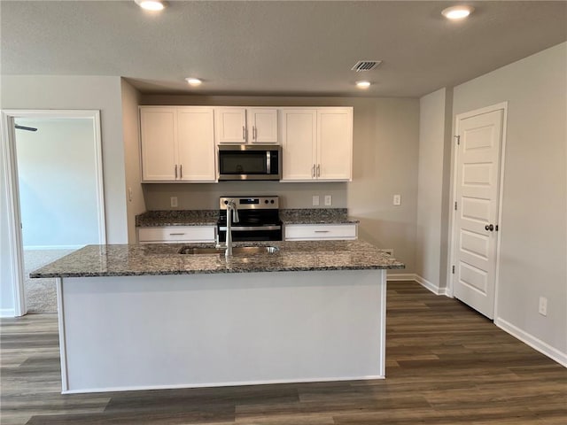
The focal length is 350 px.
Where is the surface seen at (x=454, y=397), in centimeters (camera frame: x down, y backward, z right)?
(118, -226, 110)

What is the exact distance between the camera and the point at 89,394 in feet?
7.48

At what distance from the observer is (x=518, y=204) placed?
3062 millimetres

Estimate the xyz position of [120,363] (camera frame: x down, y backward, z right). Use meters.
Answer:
(0.98, -2.29, -1.05)

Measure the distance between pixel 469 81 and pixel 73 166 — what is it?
6.74m

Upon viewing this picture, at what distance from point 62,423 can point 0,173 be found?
264cm

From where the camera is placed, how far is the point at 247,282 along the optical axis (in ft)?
7.54

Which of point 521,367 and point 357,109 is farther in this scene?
point 357,109

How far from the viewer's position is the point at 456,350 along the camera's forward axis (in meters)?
2.88

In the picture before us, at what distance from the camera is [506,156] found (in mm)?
3195

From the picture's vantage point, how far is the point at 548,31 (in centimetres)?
239

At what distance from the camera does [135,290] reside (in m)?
2.24

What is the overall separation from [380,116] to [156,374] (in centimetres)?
385

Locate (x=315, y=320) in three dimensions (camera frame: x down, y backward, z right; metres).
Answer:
(0.72, -2.35, 0.21)

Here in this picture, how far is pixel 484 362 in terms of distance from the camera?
2.69 metres

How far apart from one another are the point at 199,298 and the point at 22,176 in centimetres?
637

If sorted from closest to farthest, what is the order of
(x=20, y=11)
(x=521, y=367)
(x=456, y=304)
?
1. (x=20, y=11)
2. (x=521, y=367)
3. (x=456, y=304)

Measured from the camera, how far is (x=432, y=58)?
9.73 feet

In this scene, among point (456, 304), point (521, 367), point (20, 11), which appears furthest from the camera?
point (456, 304)

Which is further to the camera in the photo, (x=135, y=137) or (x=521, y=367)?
(x=135, y=137)

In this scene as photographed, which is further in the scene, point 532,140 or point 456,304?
point 456,304

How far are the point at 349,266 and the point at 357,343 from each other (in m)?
0.63

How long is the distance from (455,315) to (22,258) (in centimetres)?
448
